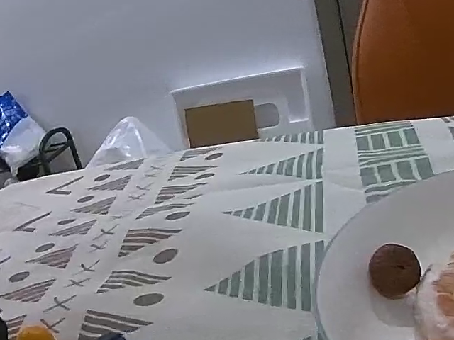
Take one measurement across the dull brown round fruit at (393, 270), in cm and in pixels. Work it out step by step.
True size ≈ 2.7 cm
Edge pixels: (374, 290), (413, 251)
Size in the image = √((413 - 374)² + (290 - 251)²) = 55 px
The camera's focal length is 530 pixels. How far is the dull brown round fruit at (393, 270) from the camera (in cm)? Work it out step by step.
Depth = focal length · true size / size in the image = 530 · 2.7 / 55 = 26.0 cm
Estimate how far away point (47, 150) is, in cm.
183.8
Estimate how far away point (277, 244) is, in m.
0.339
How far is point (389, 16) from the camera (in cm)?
68.2
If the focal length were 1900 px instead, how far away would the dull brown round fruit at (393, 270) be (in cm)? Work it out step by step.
Depth = focal length · true size / size in the image = 1900 · 2.7 / 55 = 93.3 cm
